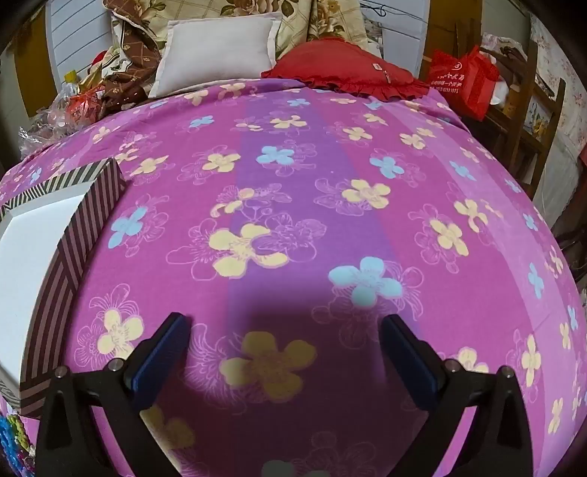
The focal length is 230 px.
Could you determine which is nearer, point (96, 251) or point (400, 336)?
point (400, 336)

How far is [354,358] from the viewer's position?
102 mm

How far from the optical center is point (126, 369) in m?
0.056

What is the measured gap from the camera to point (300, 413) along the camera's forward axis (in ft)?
0.275

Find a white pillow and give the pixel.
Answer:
[219,46]

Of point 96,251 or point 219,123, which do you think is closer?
point 96,251

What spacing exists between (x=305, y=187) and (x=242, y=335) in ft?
0.399

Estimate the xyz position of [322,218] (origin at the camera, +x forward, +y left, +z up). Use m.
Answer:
(0.161, -0.020, 0.014)

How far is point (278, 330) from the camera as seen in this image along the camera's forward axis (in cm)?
11.0

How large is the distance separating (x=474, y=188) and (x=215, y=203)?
28.6 centimetres

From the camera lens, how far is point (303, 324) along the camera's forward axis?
0.113 metres

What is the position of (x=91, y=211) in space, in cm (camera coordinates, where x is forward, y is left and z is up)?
(13.2, 16.4, 2.5)

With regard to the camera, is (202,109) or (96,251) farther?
(202,109)

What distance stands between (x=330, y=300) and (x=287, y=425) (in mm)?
71

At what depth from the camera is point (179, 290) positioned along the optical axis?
121mm

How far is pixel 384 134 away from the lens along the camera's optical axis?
264 millimetres

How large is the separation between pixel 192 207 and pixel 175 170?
67mm

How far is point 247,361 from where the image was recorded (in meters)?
0.099

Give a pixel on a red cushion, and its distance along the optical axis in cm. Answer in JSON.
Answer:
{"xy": [342, 65], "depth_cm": 39.6}
